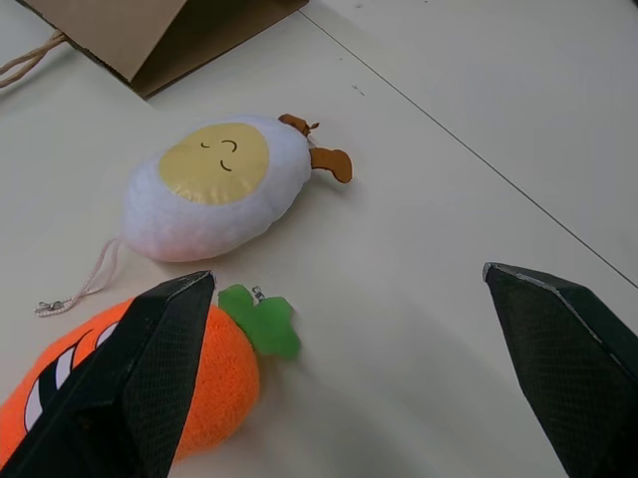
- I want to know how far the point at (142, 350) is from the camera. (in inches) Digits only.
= 2.5
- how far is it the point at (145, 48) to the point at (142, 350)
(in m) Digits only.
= 0.218
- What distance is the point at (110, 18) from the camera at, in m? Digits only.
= 0.231
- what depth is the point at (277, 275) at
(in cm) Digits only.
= 19.9
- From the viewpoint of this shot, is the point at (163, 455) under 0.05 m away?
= no
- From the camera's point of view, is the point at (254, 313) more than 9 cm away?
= yes
